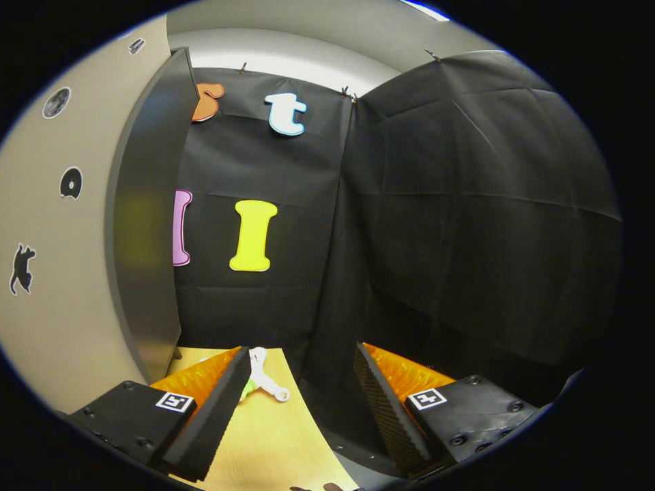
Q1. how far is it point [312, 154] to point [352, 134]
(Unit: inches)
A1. About 8.9in apart.

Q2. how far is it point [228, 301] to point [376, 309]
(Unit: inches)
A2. About 21.8in apart.

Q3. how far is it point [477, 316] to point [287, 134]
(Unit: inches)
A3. About 36.3in apart.

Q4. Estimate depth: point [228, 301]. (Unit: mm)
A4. 759mm from the camera.

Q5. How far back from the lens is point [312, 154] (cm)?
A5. The camera is 83.2cm from point [312, 154].

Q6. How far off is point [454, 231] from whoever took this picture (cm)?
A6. It's roughly 49.5cm from the lens.

